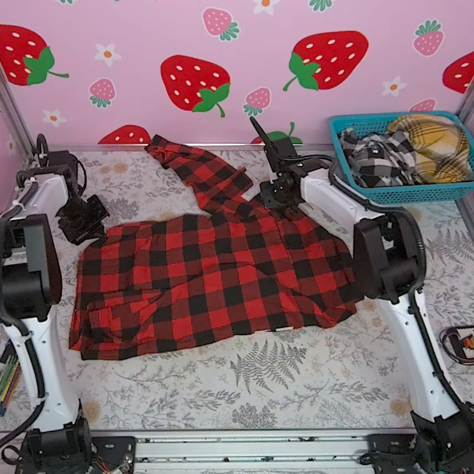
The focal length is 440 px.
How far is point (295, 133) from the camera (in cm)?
123.8
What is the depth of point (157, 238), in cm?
102.9
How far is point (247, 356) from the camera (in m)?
0.868
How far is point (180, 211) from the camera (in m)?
1.103
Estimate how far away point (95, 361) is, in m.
0.860
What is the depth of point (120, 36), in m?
1.016
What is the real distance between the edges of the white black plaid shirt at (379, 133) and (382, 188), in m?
0.174
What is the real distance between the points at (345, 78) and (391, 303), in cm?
63.4
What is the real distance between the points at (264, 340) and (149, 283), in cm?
27.4
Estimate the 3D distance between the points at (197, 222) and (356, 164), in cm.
41.4
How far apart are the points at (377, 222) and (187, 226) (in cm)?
47.4
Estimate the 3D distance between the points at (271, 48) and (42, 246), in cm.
71.9
